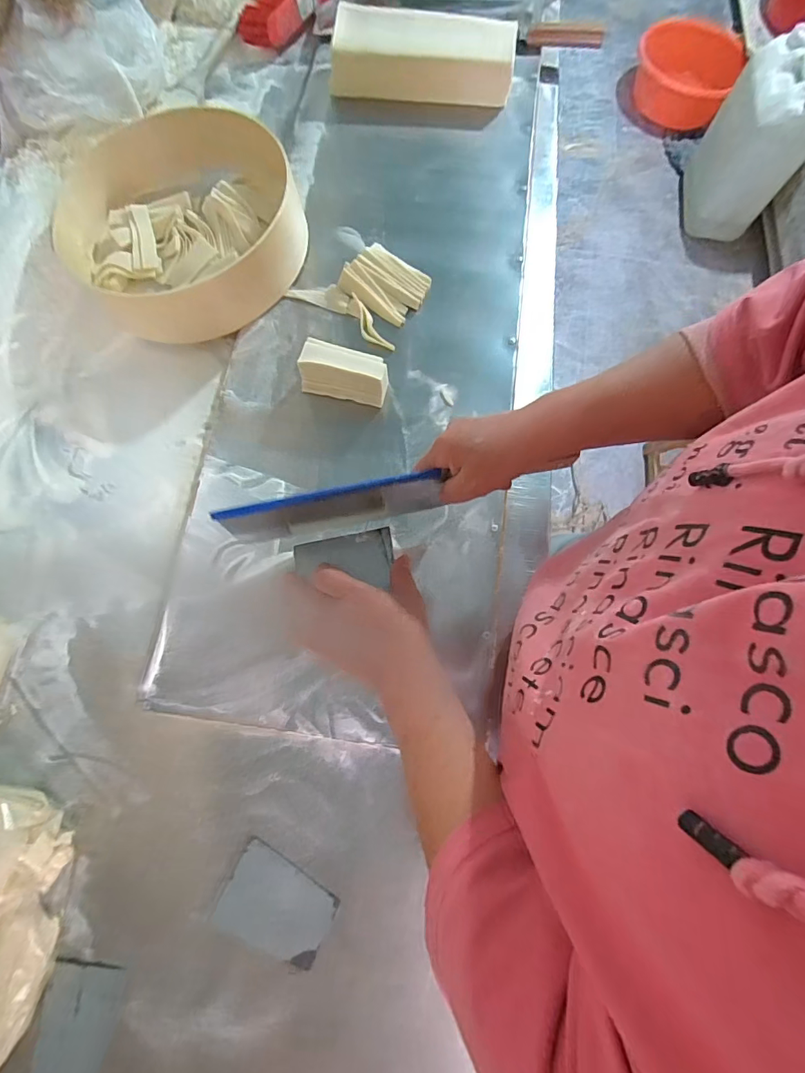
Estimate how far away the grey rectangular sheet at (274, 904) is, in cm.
41.8
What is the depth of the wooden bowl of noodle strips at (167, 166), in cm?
57.2
